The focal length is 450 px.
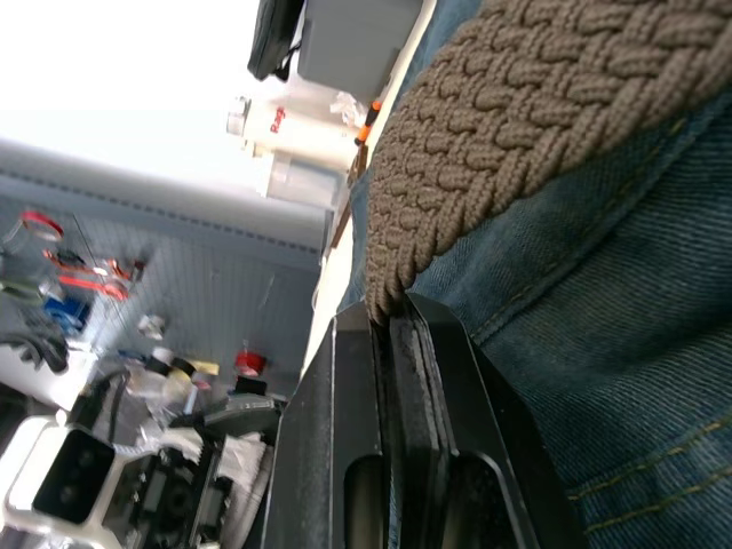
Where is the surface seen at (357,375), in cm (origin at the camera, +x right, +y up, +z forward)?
(-0.1, -1.5, 6.4)

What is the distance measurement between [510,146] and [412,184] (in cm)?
1.8

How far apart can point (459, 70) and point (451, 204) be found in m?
0.022

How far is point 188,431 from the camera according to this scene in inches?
10.59

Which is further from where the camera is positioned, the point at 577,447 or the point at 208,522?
the point at 208,522

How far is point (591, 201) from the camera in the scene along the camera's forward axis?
0.292 feet

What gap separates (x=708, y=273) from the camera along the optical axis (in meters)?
0.068

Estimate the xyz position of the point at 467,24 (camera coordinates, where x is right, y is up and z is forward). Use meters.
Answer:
(0.017, 0.041, 0.074)

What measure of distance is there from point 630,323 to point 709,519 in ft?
0.100

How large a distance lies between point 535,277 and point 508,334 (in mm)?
17

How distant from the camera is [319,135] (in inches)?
29.11

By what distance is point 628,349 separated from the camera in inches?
3.12

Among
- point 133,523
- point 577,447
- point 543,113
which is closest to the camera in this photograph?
point 543,113

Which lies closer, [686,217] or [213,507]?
[686,217]

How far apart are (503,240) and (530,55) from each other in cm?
5.9

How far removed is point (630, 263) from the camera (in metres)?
0.081

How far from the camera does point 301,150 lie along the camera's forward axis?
0.753 meters

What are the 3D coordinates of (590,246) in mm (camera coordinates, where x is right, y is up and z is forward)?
(45, 5, 90)

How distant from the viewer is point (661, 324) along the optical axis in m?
0.074

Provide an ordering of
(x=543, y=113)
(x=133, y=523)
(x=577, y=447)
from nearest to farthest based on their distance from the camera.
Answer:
(x=543, y=113) < (x=577, y=447) < (x=133, y=523)

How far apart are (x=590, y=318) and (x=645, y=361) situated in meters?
0.013

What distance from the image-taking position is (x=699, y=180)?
72mm

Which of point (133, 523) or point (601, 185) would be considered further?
point (133, 523)
